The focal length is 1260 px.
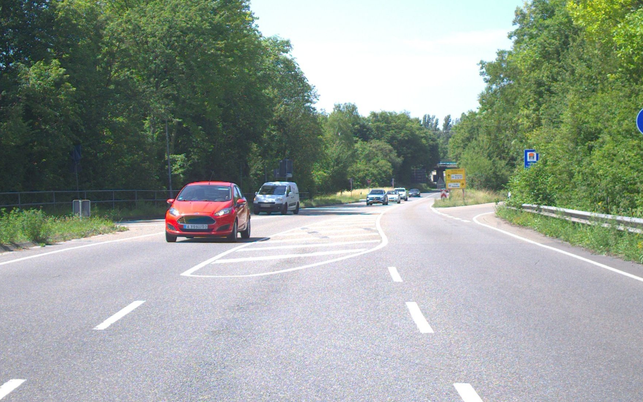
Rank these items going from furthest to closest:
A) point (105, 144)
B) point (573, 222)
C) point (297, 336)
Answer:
1. point (105, 144)
2. point (573, 222)
3. point (297, 336)

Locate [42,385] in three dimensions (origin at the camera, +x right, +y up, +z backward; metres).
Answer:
(-2.00, -1.31, -9.01)

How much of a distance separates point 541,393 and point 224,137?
69.2 meters

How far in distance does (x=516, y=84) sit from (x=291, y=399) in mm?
57679

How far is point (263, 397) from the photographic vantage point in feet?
28.2

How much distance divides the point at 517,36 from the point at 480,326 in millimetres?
51615

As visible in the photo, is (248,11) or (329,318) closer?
(329,318)

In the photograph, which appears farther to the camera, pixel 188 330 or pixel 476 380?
pixel 188 330

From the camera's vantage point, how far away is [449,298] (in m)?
15.6

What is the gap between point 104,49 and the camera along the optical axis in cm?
6341

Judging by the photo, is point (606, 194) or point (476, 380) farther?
point (606, 194)

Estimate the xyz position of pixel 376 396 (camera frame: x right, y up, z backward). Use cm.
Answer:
(37, -133, -861)

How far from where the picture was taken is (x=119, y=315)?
44.1 ft

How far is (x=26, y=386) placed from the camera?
892 cm

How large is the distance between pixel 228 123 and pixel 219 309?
209 ft

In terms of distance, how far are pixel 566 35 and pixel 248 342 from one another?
46.6m

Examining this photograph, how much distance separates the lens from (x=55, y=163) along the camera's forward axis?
55.3 meters

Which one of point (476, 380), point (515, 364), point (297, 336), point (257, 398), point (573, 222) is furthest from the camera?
point (573, 222)

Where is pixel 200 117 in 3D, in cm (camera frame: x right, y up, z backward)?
(-695, 475, -7228)

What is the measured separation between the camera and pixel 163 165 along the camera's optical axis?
2663 inches

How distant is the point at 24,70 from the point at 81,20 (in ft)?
11.2

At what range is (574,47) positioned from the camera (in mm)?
54011

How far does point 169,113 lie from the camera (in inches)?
2515
